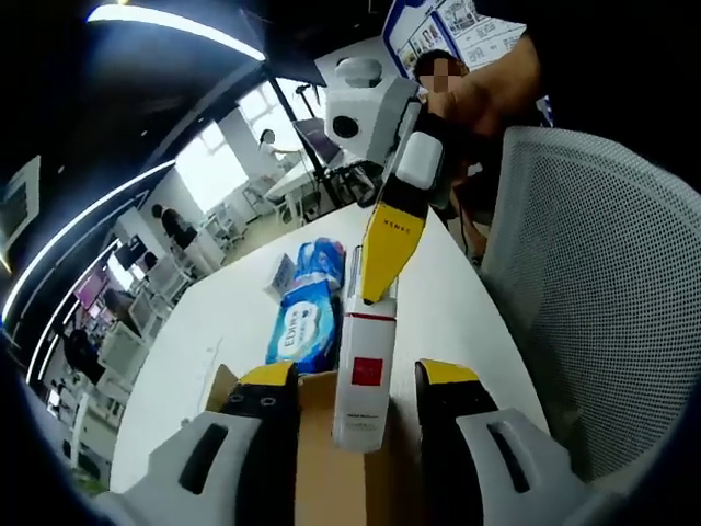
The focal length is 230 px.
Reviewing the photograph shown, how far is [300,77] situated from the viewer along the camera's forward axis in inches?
26.11

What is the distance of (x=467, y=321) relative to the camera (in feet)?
0.882

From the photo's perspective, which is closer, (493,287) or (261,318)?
(493,287)

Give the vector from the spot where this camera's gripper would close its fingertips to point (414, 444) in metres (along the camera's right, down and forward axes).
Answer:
(0.060, 0.139, 0.054)

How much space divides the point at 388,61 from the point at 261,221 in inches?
162.34

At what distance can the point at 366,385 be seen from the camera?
0.103m

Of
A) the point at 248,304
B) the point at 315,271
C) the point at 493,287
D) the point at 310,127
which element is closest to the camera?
the point at 493,287

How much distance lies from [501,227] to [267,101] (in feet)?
16.863

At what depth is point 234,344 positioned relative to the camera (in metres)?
0.435

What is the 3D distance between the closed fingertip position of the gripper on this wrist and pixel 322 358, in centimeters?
18.4

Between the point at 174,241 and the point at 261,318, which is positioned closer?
the point at 261,318

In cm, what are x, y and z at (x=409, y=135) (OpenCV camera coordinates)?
(2.9, -7.3, 12.0)

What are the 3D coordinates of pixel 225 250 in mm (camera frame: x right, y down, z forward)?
(-2626, -193, 4007)

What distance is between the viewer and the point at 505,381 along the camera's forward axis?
7.32 inches

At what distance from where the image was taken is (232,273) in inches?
30.78

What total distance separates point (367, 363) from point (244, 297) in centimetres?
57.8

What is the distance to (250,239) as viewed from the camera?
3917 millimetres

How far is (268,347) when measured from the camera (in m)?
0.332

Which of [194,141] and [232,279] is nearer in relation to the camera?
[232,279]

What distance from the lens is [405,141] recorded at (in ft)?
0.389

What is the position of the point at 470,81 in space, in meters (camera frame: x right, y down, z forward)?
(0.106, -0.170, 0.152)

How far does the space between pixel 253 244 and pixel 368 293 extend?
12.800ft

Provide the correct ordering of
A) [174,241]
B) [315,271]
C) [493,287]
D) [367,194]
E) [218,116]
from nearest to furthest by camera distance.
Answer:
[493,287] < [315,271] < [367,194] < [174,241] < [218,116]

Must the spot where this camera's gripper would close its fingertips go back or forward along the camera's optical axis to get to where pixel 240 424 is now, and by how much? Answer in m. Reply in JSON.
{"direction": "back", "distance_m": 0.072}

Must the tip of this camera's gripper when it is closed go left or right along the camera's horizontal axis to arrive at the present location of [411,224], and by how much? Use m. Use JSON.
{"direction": "right", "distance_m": 0.028}

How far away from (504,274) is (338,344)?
25.9 centimetres

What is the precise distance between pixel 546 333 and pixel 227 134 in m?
5.580
